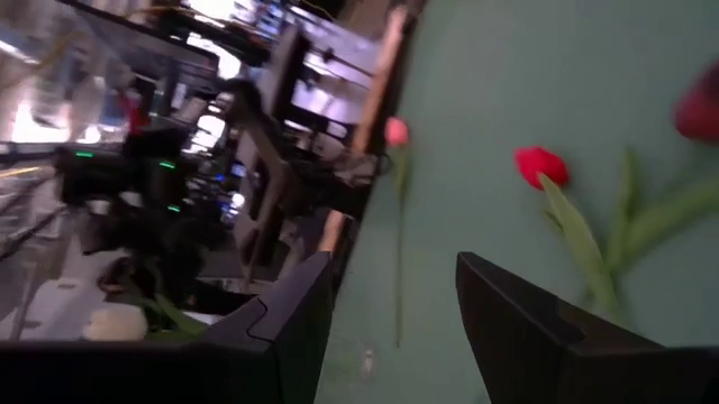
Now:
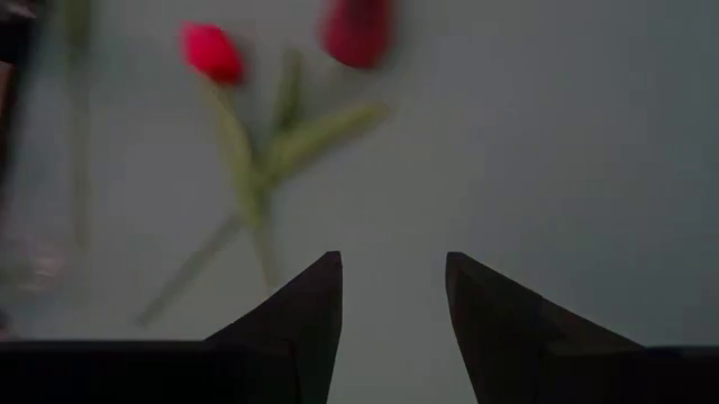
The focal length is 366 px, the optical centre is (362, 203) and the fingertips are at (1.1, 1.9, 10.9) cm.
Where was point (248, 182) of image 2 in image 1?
[598, 265]
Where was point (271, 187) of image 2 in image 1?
[622, 270]
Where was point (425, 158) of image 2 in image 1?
out of view
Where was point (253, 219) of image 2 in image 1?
[610, 297]
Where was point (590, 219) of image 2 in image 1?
out of view
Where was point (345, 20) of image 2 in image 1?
[709, 103]
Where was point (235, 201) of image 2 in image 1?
[585, 283]
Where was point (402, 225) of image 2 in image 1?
out of view
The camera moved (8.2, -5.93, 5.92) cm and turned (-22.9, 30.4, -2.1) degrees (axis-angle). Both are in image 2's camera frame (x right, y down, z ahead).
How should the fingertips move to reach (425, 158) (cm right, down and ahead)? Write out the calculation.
Same point in image 1: out of view, so can't triangulate
Estimated depth ~ 19.1 cm
Right of the camera = (x - centre x) * depth / focal length = (425 - 362) * 19.1 / 366 = 3.3 cm
Down from the camera = (y - centre y) * depth / focal length = (158 - 203) * 19.1 / 366 = -2.3 cm
Offset = (right, down, depth) - fingertips = (3.3, -2.3, 19.1) - (1.1, 1.9, 10.9) = (2.2, -4.2, 8.2) cm
Between the fingers? no
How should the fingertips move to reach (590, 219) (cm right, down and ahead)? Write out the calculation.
Same point in image 1: out of view, so can't triangulate
Estimated depth ~ 15.4 cm
Right of the camera = (x - centre x) * depth / focal length = (590 - 362) * 15.4 / 366 = 9.6 cm
Down from the camera = (y - centre y) * depth / focal length = (219 - 203) * 15.4 / 366 = 0.7 cm
Offset = (right, down, depth) - fingertips = (9.6, 0.7, 15.4) - (1.1, 1.9, 10.9) = (8.5, -1.2, 4.5) cm
Between the fingers? no
